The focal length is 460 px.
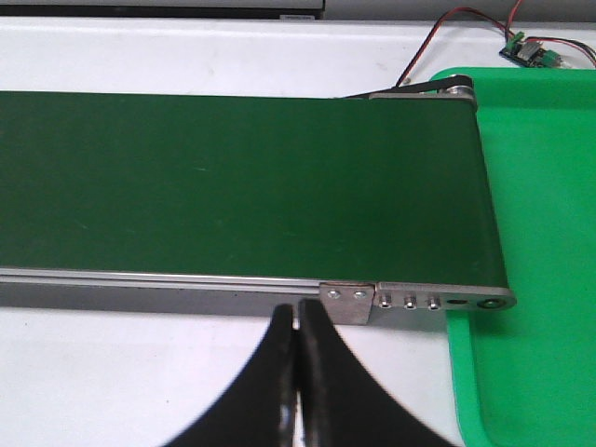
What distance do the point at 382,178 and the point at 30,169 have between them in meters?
0.244

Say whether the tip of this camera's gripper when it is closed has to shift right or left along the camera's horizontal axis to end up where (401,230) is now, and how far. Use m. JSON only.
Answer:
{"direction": "right", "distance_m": 0.065}

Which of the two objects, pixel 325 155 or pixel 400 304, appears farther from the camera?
pixel 325 155

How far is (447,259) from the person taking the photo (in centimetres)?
27.9

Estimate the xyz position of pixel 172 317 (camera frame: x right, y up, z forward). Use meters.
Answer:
(-0.090, -0.076, 0.337)

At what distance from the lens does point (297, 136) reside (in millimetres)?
333

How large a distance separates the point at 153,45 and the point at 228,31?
0.082 m

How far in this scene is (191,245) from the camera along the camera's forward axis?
28.9 centimetres

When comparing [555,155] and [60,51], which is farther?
[60,51]

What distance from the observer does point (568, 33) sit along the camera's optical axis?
0.482 metres

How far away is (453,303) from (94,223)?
0.232m

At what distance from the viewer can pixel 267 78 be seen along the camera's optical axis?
0.463 metres

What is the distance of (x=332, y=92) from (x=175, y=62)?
0.551 ft

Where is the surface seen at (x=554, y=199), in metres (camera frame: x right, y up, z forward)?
(0.210, 0.011, 0.375)

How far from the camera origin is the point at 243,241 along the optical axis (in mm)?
289

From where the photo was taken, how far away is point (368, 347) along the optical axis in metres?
0.322

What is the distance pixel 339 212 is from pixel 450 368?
0.131m

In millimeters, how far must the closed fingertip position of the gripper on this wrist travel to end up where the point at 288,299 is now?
189

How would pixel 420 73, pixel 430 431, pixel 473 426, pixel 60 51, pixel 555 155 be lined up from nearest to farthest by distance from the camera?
pixel 430 431 < pixel 473 426 < pixel 555 155 < pixel 420 73 < pixel 60 51

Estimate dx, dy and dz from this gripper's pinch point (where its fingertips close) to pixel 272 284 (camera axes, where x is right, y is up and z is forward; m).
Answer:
(-0.017, -0.011, 0.160)

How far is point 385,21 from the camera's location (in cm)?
50.3

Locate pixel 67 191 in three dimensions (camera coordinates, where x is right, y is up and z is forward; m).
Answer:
(-0.153, 0.014, 0.312)

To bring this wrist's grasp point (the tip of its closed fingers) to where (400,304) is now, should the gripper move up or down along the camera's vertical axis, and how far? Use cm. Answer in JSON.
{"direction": "down", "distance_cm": 2.4}

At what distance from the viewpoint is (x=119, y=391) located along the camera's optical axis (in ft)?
1.021

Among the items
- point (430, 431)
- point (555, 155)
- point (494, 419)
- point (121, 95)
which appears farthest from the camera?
point (555, 155)

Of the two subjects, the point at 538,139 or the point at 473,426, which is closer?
the point at 473,426

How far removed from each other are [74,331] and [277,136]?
0.203 metres
